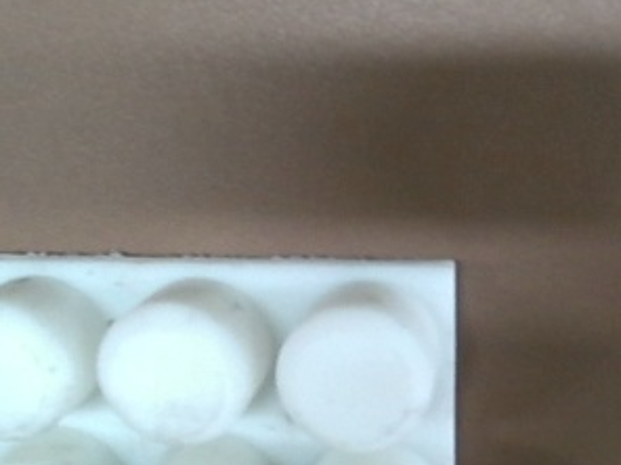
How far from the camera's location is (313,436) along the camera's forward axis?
14.3cm

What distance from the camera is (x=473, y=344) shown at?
0.154m

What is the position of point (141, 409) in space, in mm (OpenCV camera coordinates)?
(-29, 31, 146)

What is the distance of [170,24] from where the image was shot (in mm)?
153

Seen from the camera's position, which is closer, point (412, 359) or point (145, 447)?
point (412, 359)

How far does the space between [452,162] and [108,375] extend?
7.2 centimetres

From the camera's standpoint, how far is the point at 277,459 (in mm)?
155

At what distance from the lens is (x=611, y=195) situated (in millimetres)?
142

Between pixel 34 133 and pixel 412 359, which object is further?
pixel 34 133

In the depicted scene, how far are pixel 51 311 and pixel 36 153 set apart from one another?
0.032 metres

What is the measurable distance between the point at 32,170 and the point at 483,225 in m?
0.087

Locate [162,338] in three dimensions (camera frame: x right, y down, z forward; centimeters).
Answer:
(-2.5, 1.8, 14.3)

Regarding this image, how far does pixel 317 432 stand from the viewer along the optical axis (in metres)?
0.141

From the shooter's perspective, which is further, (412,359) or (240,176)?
(240,176)

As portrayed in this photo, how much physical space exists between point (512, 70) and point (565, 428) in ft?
0.230

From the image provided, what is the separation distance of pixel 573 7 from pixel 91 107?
0.294ft

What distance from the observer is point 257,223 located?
15.8cm

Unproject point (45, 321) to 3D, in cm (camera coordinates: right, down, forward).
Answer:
(-4.6, 1.6, 15.1)

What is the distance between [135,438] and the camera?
0.527 ft

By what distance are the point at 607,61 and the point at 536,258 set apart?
38 millimetres

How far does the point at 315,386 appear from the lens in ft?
0.454
